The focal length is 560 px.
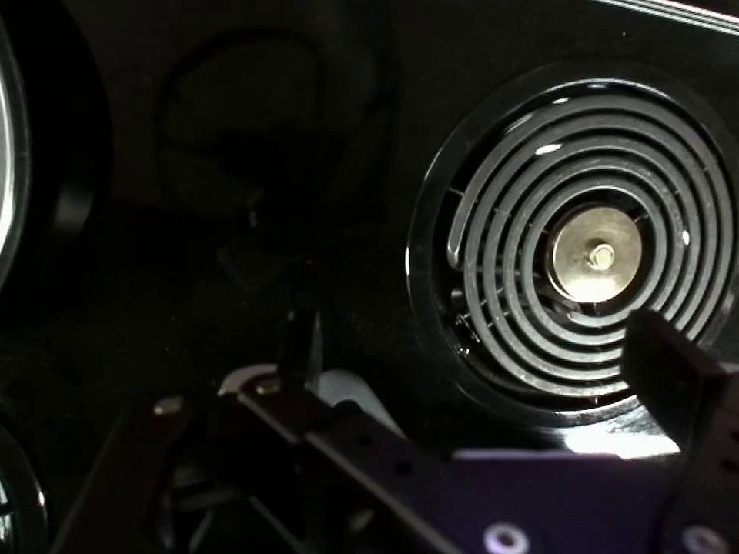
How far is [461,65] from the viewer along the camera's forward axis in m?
0.322

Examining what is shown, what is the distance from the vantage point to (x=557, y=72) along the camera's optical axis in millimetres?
330

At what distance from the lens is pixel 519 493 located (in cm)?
8.6

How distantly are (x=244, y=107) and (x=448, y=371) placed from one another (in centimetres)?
20.0

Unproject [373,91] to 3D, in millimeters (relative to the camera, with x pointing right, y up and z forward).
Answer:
(2, 104, 316)

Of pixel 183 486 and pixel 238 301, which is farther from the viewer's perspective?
pixel 238 301

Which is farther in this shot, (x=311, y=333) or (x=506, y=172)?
(x=506, y=172)

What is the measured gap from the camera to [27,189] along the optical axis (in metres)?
0.232

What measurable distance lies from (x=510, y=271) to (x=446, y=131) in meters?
0.092

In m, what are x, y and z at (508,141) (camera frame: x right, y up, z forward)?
(0.080, 0.078, 0.327)

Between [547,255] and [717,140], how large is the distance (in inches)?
5.20

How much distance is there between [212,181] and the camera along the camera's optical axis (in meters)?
0.310

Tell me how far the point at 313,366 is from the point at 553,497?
0.210 feet

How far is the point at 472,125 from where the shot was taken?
32.7 centimetres

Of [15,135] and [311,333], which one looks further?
[15,135]

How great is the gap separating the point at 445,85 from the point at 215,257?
0.163m

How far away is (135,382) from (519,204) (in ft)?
0.816

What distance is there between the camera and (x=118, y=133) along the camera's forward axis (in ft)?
0.971

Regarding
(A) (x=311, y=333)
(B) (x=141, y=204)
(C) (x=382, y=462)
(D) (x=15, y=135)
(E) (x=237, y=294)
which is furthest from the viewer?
(E) (x=237, y=294)

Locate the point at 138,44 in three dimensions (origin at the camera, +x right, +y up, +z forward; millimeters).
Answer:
(-118, 119, 288)

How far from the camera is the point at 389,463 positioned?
0.085 meters

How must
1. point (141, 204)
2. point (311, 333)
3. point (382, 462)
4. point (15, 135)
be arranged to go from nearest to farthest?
point (382, 462), point (311, 333), point (15, 135), point (141, 204)

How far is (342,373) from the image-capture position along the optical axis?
1.140 feet
